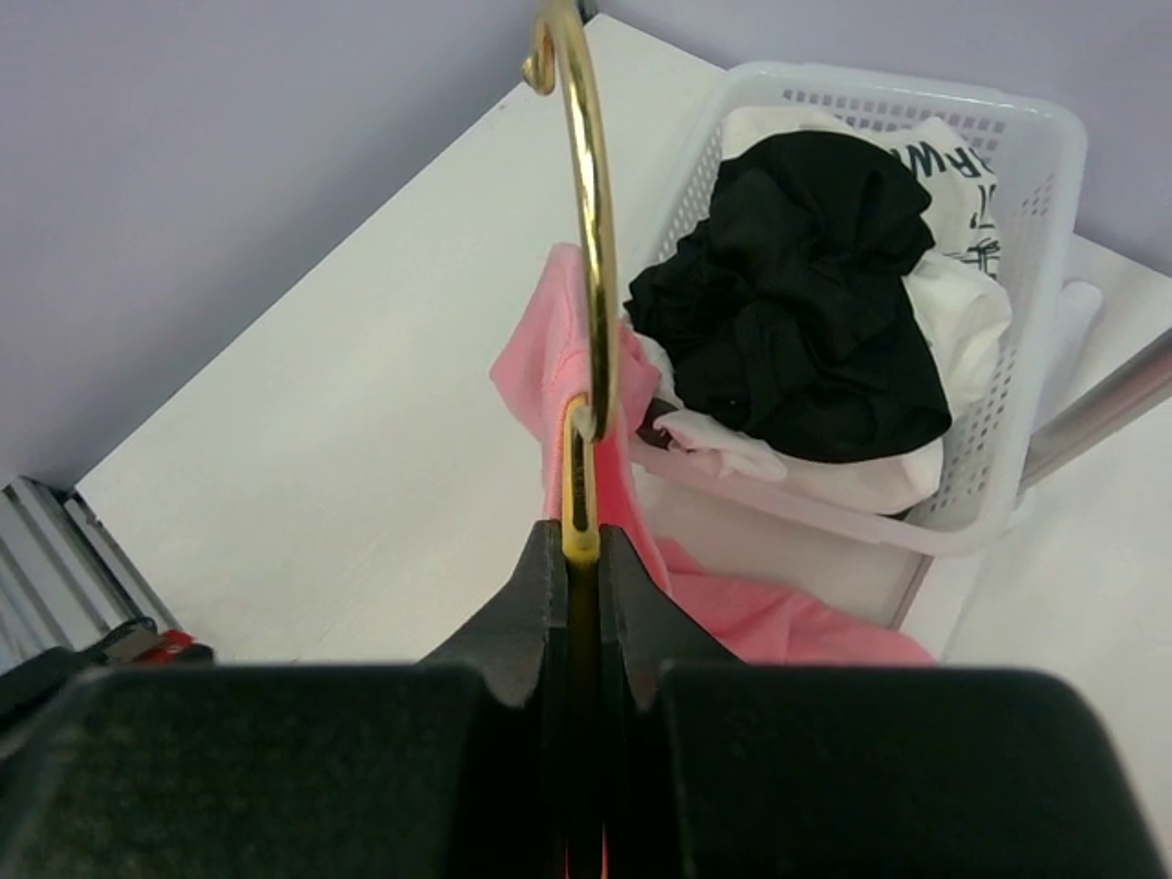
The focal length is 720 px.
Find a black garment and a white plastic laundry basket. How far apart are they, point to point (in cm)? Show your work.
Black garment: at (779, 310), depth ~ 39.6 cm
White plastic laundry basket: at (1031, 141), depth ~ 50.2 cm
Difference in the image plane ~ 25.1 cm
Depth difference = 50.2 - 39.6 = 10.6 cm
Total distance = sqrt(difference in the image plane**2 + depth difference**2) = sqrt(25.1**2 + 10.6**2) = 27.2 cm
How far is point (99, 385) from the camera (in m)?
0.64
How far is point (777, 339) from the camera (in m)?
0.39
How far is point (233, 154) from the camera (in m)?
0.61
